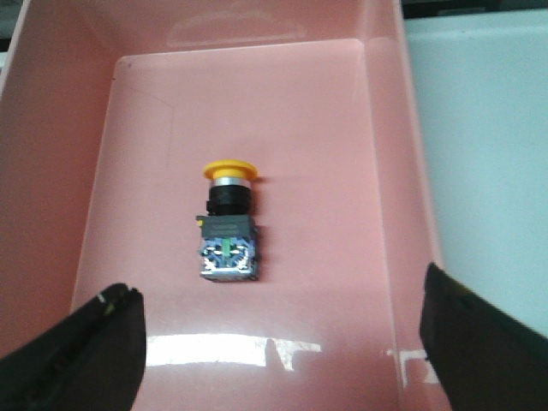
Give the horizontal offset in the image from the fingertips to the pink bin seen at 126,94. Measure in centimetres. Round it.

13 cm to the left

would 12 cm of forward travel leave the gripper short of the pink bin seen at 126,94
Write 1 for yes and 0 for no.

1

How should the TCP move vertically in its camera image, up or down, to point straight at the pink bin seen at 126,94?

Up

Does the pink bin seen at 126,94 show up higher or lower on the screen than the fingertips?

Higher

